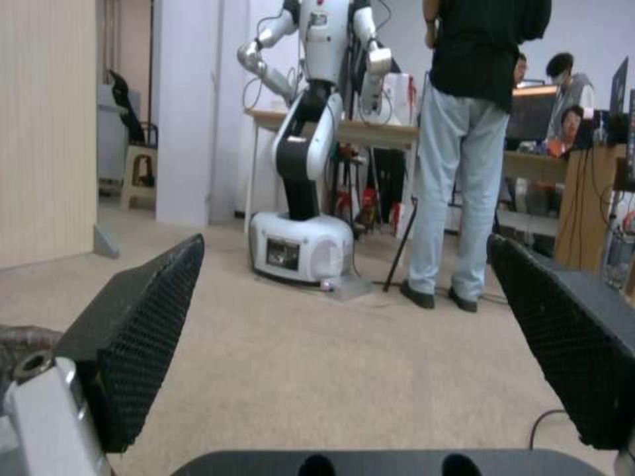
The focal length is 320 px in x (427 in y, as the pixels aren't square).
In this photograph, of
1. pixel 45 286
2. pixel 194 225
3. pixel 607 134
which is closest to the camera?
pixel 45 286

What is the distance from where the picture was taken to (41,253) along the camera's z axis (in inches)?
46.88

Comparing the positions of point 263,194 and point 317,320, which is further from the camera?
point 263,194

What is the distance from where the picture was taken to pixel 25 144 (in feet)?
3.555

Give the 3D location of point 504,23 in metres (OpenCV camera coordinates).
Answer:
(0.699, -0.604, 1.202)

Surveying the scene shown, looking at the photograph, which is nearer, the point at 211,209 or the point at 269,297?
the point at 269,297

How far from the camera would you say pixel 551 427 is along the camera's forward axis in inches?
30.42

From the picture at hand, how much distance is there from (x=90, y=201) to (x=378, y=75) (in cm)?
127.8

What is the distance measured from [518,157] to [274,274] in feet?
5.454

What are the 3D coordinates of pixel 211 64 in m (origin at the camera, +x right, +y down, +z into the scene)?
(-0.690, -0.841, 2.081)

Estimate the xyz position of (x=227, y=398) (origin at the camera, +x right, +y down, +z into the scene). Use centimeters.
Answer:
(-19.4, 25.8, 68.2)

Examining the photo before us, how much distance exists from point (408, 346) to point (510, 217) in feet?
5.446

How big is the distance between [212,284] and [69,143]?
2.196 ft

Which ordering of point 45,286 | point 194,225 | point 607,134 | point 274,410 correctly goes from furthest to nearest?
point 194,225 > point 607,134 > point 45,286 > point 274,410

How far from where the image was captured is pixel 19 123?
105.8 cm

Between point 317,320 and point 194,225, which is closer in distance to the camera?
point 317,320

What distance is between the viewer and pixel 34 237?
116.0 cm

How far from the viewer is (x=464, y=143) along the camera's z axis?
1.373 meters

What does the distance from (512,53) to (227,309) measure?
1306 mm

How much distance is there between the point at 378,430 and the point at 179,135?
196.4cm

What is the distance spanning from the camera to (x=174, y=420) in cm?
60.2

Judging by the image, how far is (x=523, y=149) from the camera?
2.161 m

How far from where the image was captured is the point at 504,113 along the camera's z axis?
4.292 ft
